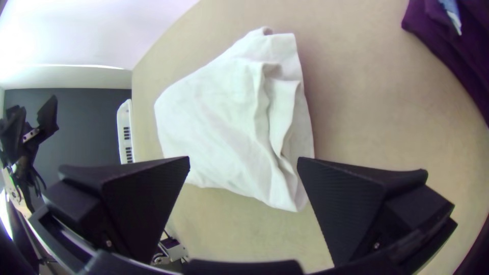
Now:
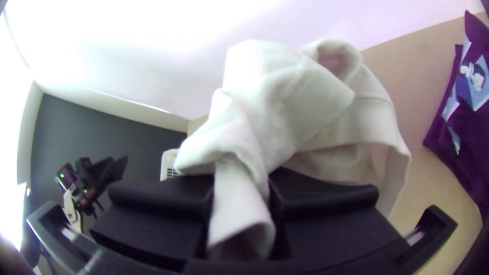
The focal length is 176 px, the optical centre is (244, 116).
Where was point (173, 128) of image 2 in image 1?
[127, 86]
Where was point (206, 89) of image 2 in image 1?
[143, 30]
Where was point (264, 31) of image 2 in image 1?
out of view
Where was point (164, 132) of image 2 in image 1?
[119, 93]
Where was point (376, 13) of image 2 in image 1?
out of view
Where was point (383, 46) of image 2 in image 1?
out of view
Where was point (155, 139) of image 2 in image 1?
[111, 102]
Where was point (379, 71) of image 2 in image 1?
out of view
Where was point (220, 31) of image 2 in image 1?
out of view
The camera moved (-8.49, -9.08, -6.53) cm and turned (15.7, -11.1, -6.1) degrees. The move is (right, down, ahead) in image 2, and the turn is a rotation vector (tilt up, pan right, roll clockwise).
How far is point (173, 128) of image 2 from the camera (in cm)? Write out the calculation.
Match in image 1: (127, 86)
Lens distortion: too large to triangulate
Depth by eye ≈ 159.7 cm
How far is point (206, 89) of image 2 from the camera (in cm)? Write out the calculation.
Match in image 1: (143, 30)
Lens distortion: too large to triangulate
Depth by eye ≈ 77.0 cm
